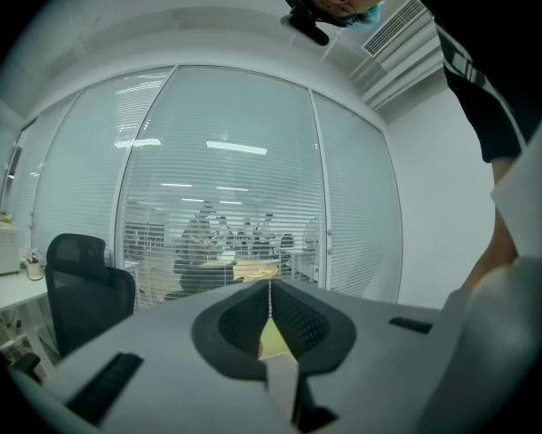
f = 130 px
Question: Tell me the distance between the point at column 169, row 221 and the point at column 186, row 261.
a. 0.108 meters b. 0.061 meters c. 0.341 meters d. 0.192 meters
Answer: d.

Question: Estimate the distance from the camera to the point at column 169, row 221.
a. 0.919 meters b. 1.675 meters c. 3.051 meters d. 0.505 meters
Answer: d.

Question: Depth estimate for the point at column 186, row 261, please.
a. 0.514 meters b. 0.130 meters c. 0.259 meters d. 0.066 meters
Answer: a.

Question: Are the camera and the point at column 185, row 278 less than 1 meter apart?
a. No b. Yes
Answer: b.

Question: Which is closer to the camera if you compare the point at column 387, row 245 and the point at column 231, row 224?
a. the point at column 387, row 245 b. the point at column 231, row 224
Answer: b.

